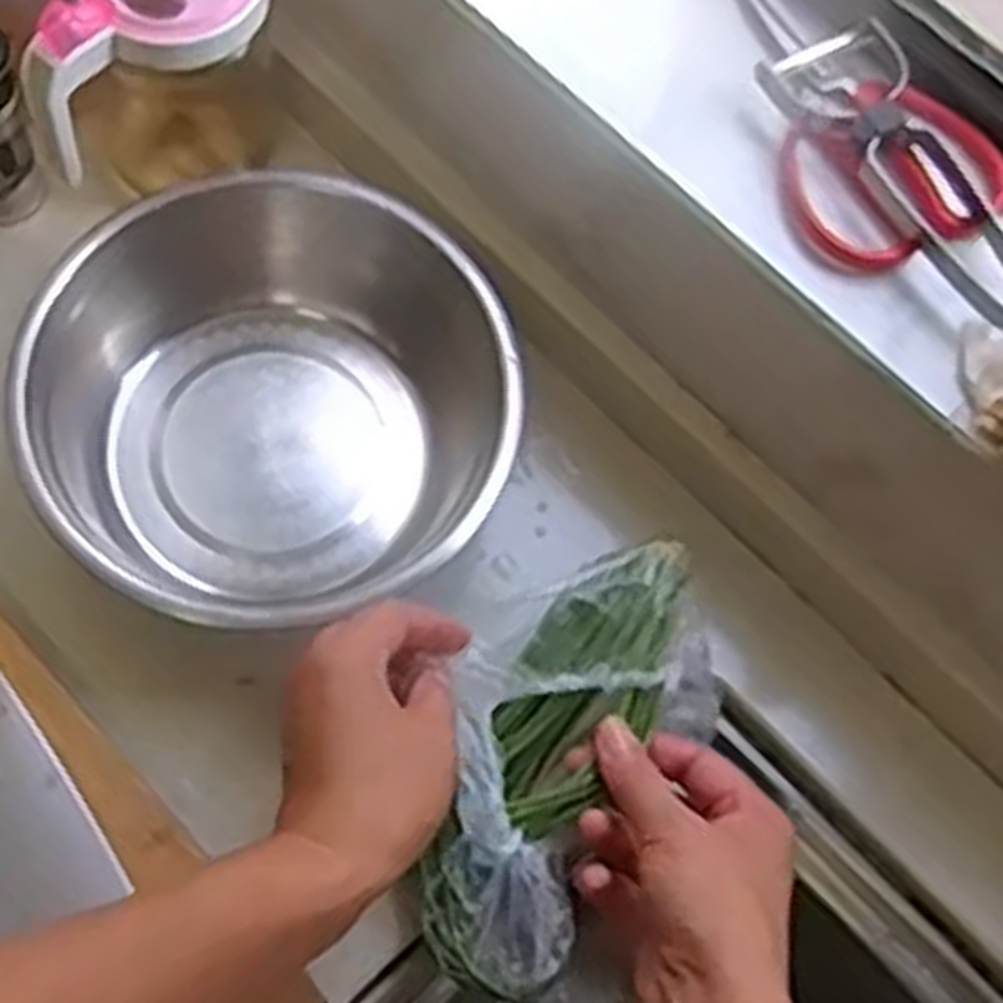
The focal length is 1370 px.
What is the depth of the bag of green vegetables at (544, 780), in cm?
57.1
